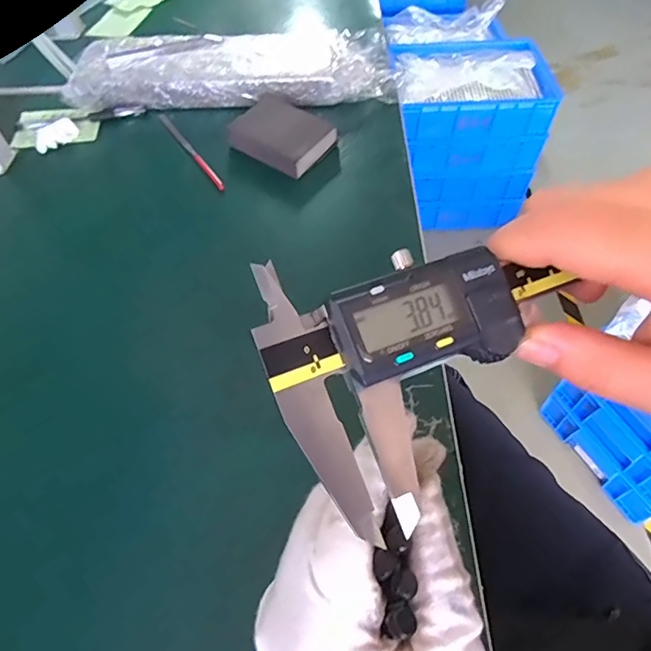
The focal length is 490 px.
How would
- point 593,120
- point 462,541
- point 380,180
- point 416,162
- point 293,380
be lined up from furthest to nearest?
1. point 593,120
2. point 416,162
3. point 380,180
4. point 462,541
5. point 293,380

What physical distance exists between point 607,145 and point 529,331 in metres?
1.97

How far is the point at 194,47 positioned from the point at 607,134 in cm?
172.3

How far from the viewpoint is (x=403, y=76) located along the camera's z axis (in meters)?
1.20

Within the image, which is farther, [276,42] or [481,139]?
[481,139]

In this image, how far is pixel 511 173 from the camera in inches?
50.23

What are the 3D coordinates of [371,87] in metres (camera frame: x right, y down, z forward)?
(0.052, -0.271, 0.561)

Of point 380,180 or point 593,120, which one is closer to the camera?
point 380,180

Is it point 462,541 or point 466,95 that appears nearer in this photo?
point 462,541

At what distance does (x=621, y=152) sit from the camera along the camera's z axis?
1.79 m

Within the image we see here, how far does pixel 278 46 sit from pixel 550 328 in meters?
0.54

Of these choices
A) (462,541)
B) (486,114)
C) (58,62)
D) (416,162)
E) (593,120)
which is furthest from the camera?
(593,120)

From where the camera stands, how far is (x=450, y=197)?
1.35 meters

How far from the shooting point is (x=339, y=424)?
14.1cm

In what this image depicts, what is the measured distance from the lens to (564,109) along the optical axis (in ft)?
5.70

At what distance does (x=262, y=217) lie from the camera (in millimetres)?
504

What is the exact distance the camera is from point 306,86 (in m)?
0.54

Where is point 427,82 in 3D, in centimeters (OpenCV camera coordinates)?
(24.5, -58.3, 118.1)

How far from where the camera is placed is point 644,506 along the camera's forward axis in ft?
3.01

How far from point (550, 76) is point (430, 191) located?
0.38 m

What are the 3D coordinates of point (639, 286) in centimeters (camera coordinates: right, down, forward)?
(9.3, -1.2, 14.6)

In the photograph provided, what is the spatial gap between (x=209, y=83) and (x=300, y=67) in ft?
0.33

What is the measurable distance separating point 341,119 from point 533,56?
912mm
